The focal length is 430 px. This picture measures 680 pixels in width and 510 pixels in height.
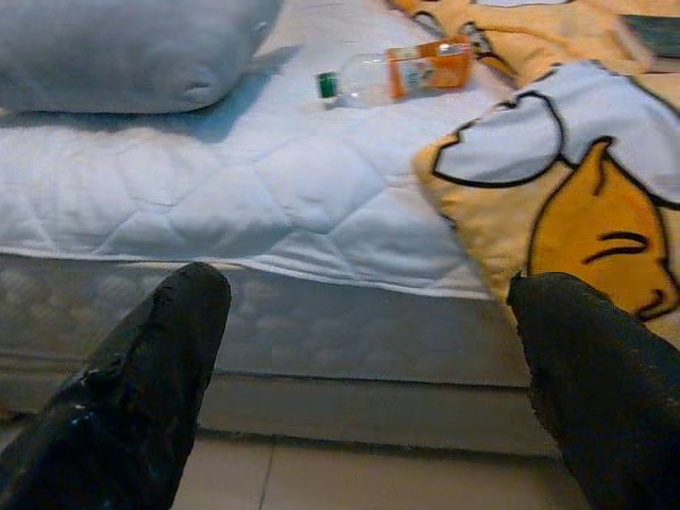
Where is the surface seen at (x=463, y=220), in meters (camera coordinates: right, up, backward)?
(0.112, 0.027, -0.379)

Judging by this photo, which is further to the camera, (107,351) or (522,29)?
(522,29)

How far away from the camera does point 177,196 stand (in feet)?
1.510

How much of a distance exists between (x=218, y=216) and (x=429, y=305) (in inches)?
9.14

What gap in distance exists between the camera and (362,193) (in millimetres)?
427

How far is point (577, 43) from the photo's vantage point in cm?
44.3

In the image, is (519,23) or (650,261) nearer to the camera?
(650,261)

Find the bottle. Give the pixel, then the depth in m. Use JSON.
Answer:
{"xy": [395, 71], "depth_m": 0.471}

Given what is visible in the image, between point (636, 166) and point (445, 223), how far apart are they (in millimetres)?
154

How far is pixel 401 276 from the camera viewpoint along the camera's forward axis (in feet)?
1.375

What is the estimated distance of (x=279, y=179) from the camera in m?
0.448

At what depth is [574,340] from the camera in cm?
7.8

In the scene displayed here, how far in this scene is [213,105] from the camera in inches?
21.46

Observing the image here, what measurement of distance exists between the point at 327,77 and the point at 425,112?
117 millimetres

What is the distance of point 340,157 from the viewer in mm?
450

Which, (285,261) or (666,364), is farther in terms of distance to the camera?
(285,261)

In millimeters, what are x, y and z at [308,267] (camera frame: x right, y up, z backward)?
(-28, -16, -436)

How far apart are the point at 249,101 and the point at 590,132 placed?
389 mm
